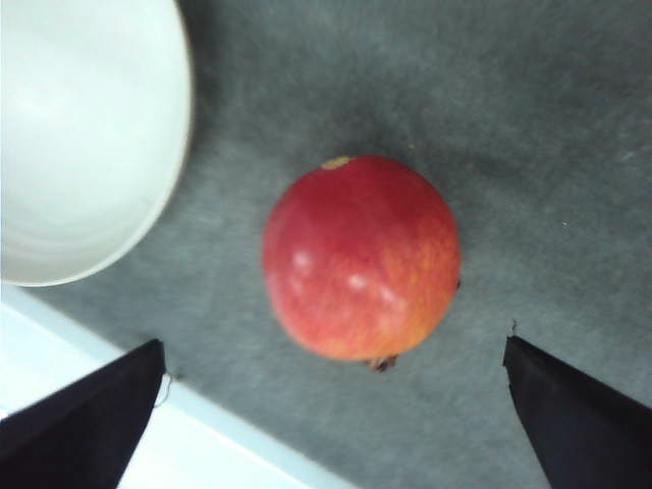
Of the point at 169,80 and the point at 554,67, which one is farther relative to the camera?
the point at 169,80

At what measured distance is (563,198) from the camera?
201 mm

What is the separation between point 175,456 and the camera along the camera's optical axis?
275 millimetres

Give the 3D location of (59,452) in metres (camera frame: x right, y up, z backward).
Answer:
(-0.045, -0.034, -0.075)

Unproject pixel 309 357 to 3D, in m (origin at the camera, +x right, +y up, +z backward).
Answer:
(-0.014, -0.060, -0.244)

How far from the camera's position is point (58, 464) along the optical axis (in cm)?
7.4

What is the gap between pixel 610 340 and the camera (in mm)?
209

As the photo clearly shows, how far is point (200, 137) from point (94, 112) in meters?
0.058

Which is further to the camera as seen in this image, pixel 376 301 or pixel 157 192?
pixel 157 192

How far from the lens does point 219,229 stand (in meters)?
0.240

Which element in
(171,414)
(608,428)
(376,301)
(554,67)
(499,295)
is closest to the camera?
(608,428)

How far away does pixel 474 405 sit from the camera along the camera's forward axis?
0.753 ft

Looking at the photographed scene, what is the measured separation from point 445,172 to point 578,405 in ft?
0.463

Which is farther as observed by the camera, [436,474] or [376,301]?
[436,474]

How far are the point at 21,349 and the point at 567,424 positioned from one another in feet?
1.018

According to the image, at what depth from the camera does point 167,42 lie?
218 millimetres

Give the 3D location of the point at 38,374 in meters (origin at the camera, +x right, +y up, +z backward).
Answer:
(-0.183, -0.081, -0.286)

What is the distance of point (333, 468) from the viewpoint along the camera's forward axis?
25.5 cm

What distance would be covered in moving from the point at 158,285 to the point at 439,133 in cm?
16.8

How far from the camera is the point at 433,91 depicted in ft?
0.669

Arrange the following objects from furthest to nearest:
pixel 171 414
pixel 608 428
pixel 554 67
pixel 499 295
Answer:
pixel 171 414 > pixel 499 295 > pixel 554 67 > pixel 608 428

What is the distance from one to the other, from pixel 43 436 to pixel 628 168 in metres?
0.216

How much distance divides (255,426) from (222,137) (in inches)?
6.28
